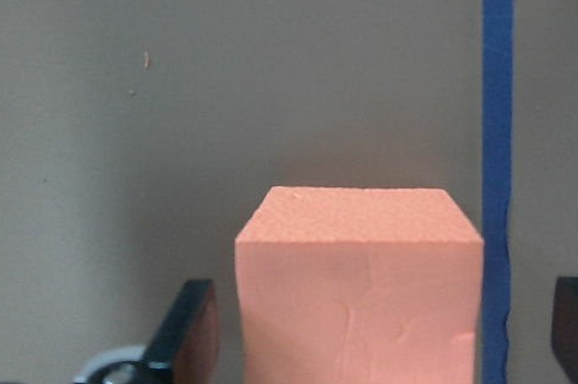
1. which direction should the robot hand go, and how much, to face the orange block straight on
Adjust 0.7cm to the left and 1.5cm up.
